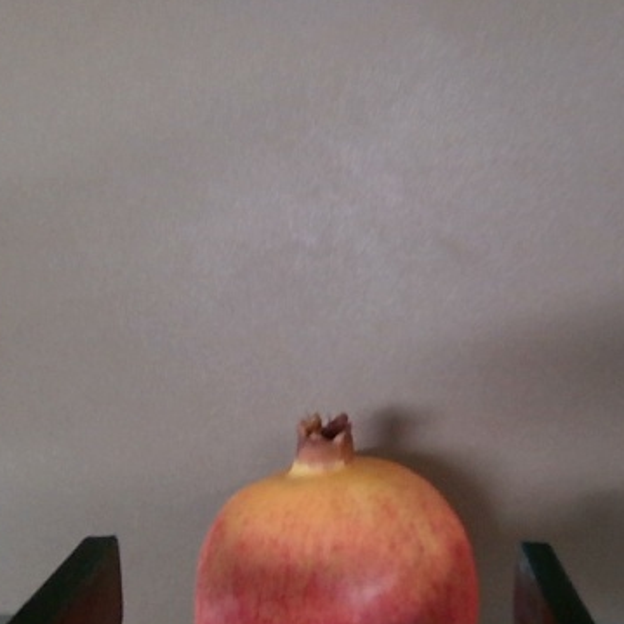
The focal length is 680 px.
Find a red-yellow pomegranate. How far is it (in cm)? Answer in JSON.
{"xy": [338, 600], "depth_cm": 14.6}
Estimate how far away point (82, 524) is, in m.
0.24
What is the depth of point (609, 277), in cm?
19.2
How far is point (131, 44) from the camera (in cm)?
22.5
